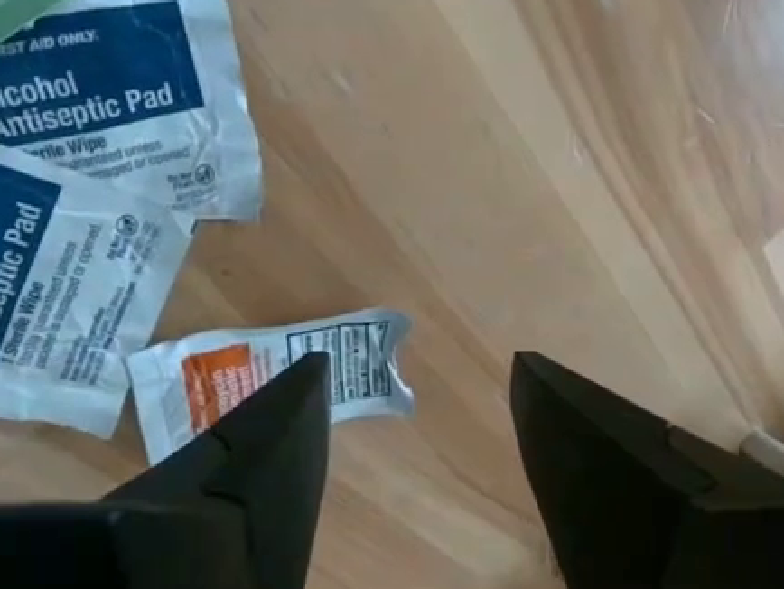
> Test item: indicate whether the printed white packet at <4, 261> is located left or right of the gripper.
left
